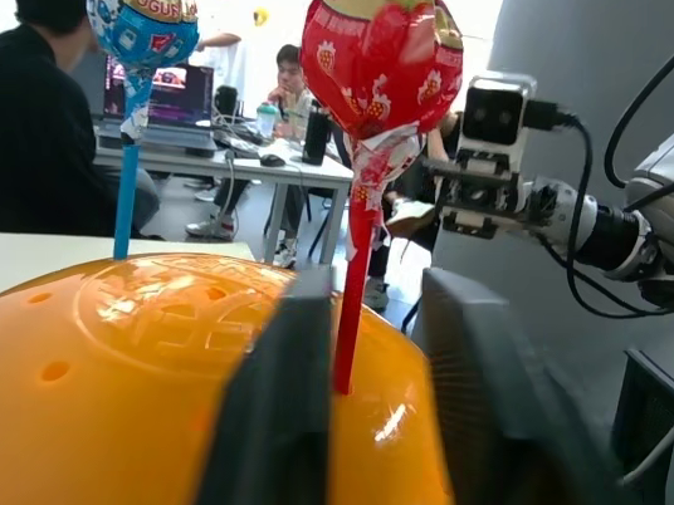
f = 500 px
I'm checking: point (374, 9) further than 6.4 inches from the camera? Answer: No.
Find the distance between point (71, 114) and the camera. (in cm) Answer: 91.9
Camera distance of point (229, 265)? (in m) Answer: 0.180
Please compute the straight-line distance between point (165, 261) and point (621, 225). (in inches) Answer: 14.1
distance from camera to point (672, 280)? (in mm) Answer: 396
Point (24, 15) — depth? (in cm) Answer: 90.7
